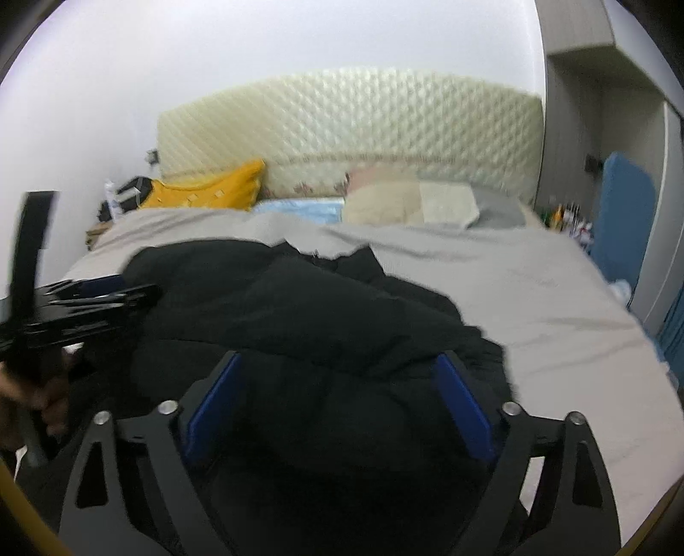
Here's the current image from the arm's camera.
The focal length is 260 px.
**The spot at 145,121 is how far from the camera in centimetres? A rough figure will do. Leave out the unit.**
96

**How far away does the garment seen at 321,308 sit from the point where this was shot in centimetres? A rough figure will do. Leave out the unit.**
17

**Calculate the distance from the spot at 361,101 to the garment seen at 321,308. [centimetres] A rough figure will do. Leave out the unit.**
92

